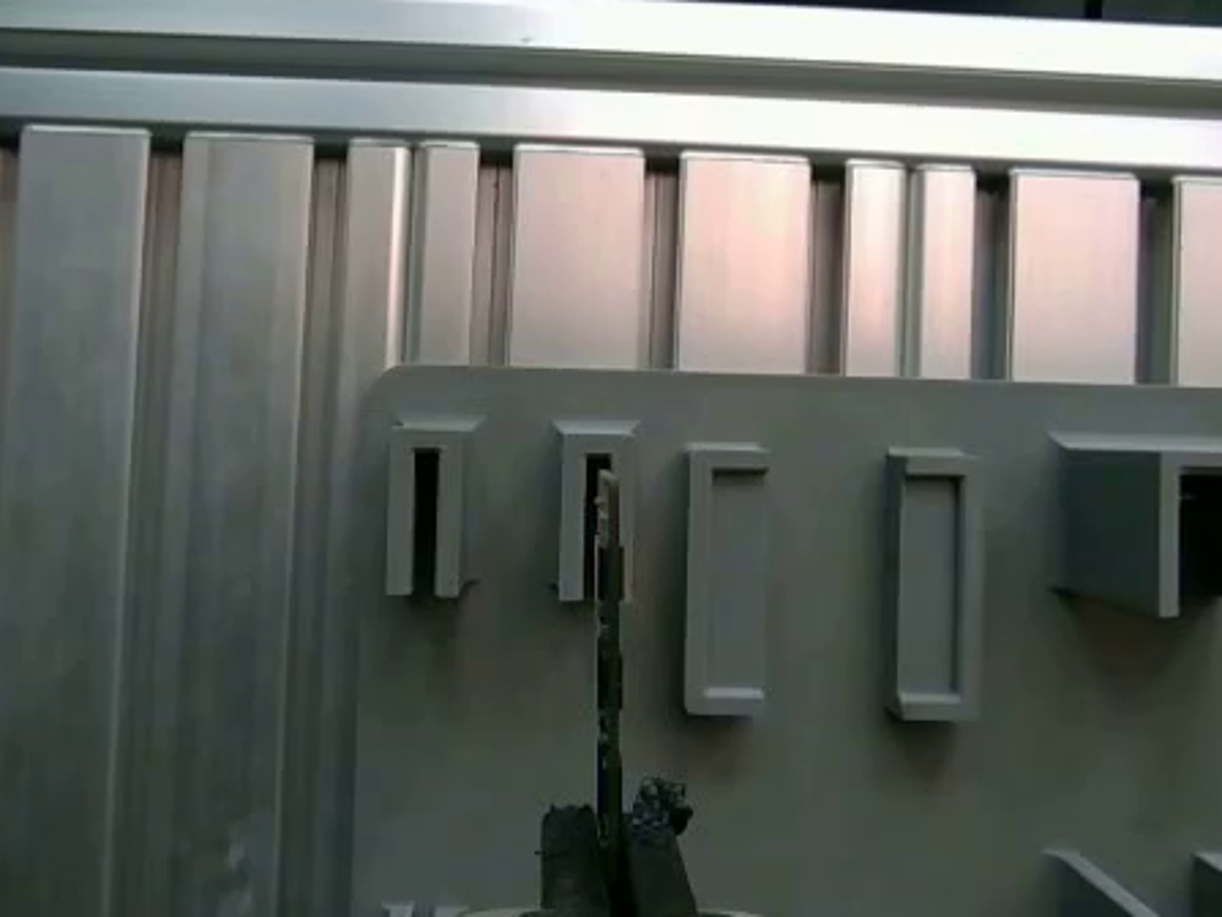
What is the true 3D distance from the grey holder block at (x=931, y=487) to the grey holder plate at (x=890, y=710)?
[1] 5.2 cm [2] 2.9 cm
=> 1
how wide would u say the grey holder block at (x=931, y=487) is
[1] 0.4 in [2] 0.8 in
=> 2
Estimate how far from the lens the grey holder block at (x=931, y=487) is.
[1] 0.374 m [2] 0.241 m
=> 2
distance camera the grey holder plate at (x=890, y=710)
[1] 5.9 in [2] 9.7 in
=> 2
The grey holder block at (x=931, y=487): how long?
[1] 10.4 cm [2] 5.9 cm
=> 2
